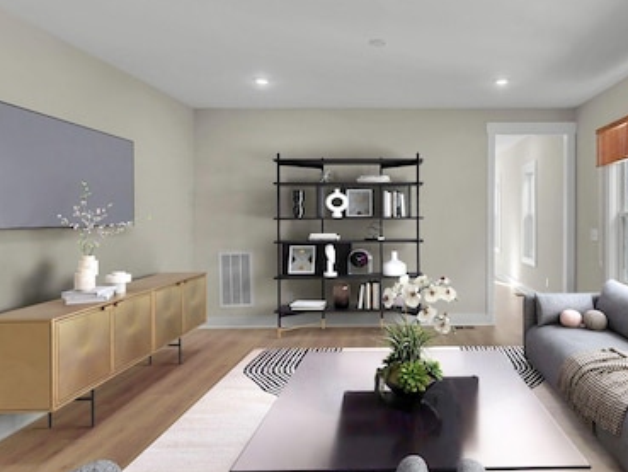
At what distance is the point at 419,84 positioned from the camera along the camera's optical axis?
432cm

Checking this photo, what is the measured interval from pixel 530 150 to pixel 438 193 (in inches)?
117

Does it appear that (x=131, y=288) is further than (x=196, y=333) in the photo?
No

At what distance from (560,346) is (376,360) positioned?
4.12ft

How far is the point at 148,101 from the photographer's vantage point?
4.81m

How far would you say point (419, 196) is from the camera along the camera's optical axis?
5301mm

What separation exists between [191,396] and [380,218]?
2595 millimetres

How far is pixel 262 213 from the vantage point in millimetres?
5661

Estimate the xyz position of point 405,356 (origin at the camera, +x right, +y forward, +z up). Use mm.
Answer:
(446, 2264, -573)

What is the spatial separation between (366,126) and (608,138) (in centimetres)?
252

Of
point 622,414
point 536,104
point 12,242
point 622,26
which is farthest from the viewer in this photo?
point 536,104

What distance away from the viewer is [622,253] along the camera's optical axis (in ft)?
13.7

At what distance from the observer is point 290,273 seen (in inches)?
215

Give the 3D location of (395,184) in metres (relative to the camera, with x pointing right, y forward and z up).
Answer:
(0.92, 5.25, 0.56)

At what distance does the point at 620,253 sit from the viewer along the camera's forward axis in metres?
4.20

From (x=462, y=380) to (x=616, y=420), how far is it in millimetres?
758

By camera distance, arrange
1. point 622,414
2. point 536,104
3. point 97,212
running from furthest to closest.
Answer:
point 536,104 > point 97,212 > point 622,414

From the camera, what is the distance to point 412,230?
5427 mm

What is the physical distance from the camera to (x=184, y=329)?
14.4 feet

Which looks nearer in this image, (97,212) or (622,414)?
(622,414)

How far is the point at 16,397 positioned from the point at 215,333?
271 centimetres

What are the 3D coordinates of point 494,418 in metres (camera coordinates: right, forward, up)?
(0.77, 1.98, -0.78)

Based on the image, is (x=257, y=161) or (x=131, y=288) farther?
(x=257, y=161)
